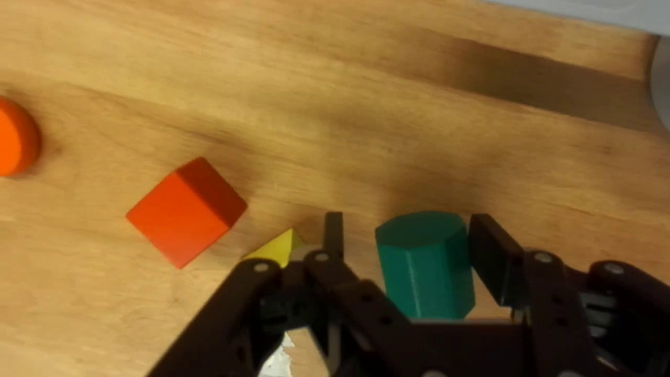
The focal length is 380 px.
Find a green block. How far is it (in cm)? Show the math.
Position in the image: (426, 267)
Opposite edges: (382, 274), (469, 261)
Size in the image = sqrt((469 - 382)^2 + (274 - 261)^2) = 88 px
True size ≈ 3.6 cm
Distance from the camera = focal length * true size / size in the image = 380 * 3.6 / 88 = 15.5 cm
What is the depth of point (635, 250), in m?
0.183
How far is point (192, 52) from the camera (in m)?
0.166
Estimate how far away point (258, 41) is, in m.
0.163
